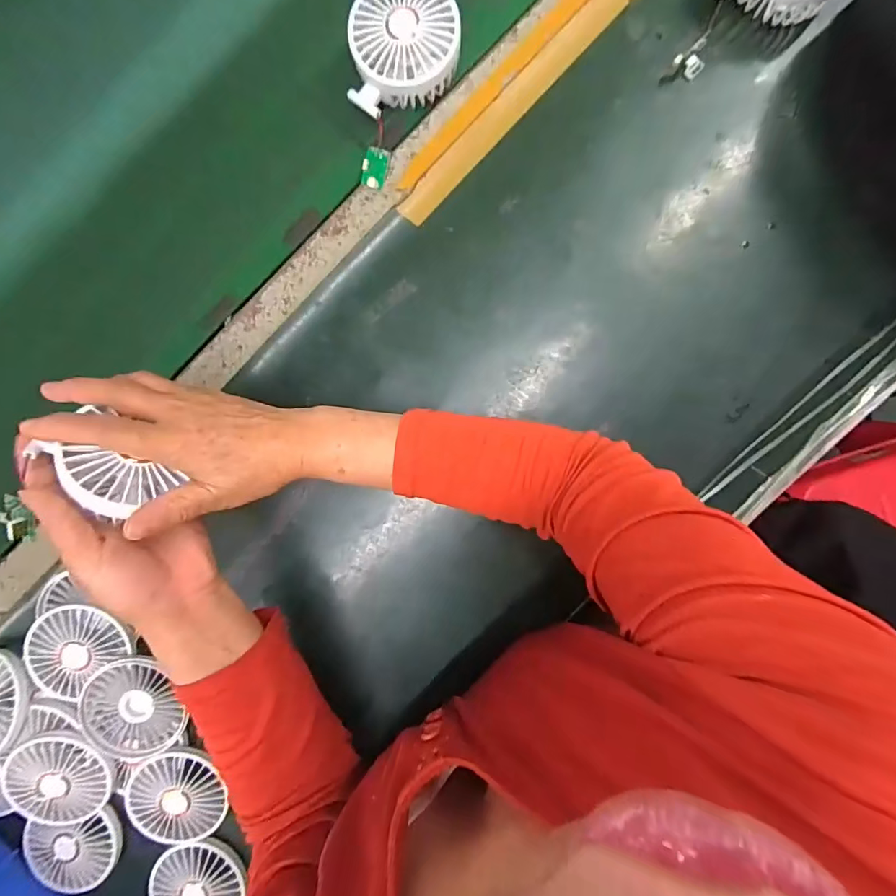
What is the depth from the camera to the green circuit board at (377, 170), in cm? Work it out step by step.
Opposite edges: (380, 148), (369, 188)
True span across the view: about 3.6 cm
Apparent span = sqrt((380 - 369)^2 + (188 - 148)^2) = 41 px
Focal length: about 480 px
Depth = focal length * true span / apparent span = 480 * 3.6 / 41 = 42.1 cm
